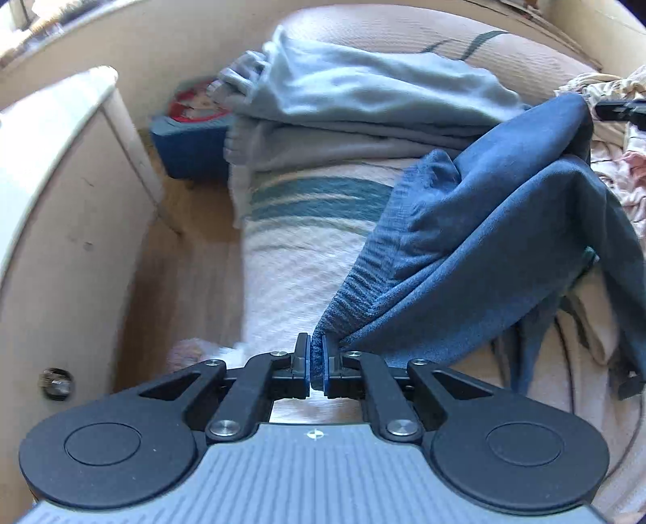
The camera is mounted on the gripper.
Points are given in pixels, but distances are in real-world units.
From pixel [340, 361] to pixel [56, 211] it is 337 mm.
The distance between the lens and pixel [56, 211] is 240 mm.
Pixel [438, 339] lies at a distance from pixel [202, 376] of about 139 mm.
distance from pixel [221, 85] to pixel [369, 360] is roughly 300 mm
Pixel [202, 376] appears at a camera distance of 83 mm.
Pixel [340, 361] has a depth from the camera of 107 mm.
